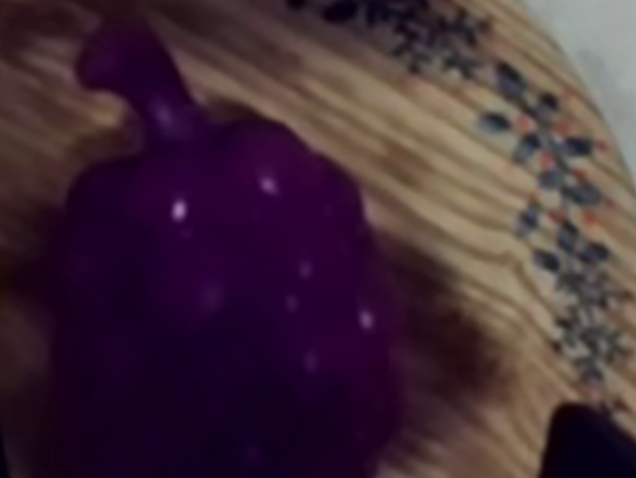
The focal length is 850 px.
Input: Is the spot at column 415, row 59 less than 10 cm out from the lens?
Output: No
